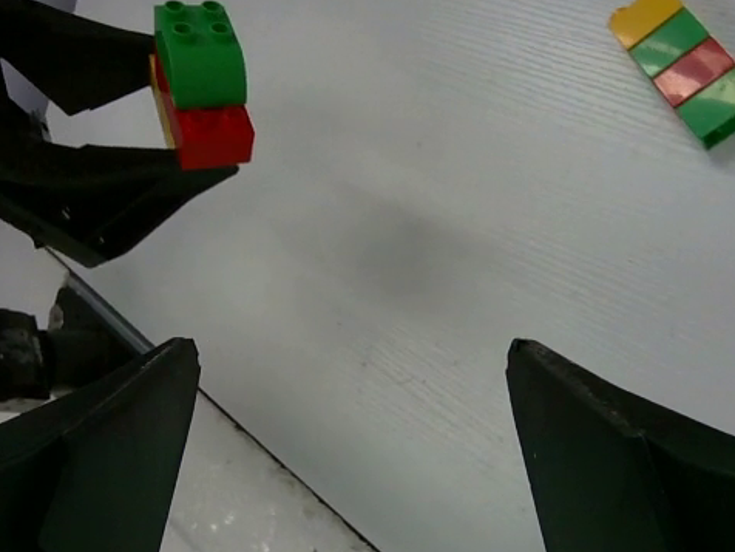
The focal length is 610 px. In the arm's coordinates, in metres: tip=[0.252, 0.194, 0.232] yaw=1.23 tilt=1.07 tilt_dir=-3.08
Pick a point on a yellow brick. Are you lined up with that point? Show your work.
Yellow brick: at (630, 23)
Going straight down, the gripper lands at: (597, 330)
Gap right in the image ≈ 0.031 m
Gap up in the image ≈ 0.156 m
Image right, in the arm's axes = (cos(yaw), sin(yaw)) = (cos(1.23), sin(1.23)) = (0.334, 0.942)
Image up, in the arm's axes = (-sin(yaw), cos(yaw)) = (-0.942, 0.334)
Move = gap right * image right + gap up * image up = 0.031 * (0.334, 0.942) + 0.156 * (-0.942, 0.334) = (-0.137, 0.081) m
Goal = tip + move = (0.252, 0.194) + (-0.137, 0.081) = (0.115, 0.275) m
Distance to move = sqrt((-0.137)^2 + 0.081^2) = 0.159 m
Lined up (within 0.02 m)? 0.159 >= 0.02, so no
